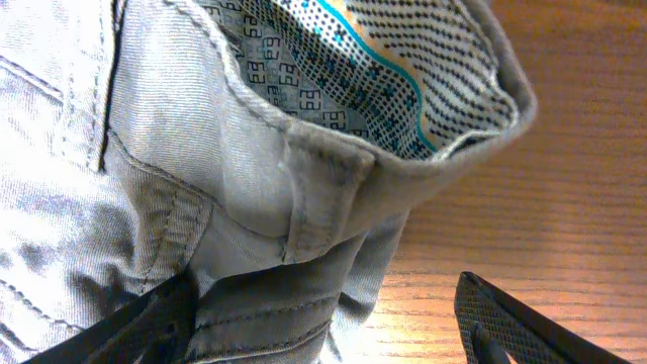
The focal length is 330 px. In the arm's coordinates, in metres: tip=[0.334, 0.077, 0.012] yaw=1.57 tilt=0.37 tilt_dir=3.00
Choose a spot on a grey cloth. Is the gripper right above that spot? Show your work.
Grey cloth: pixel (169, 173)
Going straight down, the gripper lands at: (319, 301)
Gap right in the image: about -0.048 m
Gap up in the image: about 0.036 m
Image right, in the arm's axes = (cos(yaw), sin(yaw)) = (cos(1.57), sin(1.57)) = (0.001, 1.000)
Image up, in the arm's axes = (-sin(yaw), cos(yaw)) = (-1.000, 0.001)
Move = gap right * image right + gap up * image up = -0.048 * (0.001, 1.000) + 0.036 * (-1.000, 0.001) = (-0.036, -0.048) m
Goal = tip + move = (0.334, 0.077) + (-0.036, -0.048) = (0.298, 0.029) m
Length of the move = sqrt((-0.036)^2 + (-0.048)^2) = 0.060 m
Lined up (within 0.02 m)? 0.060 >= 0.02, so no
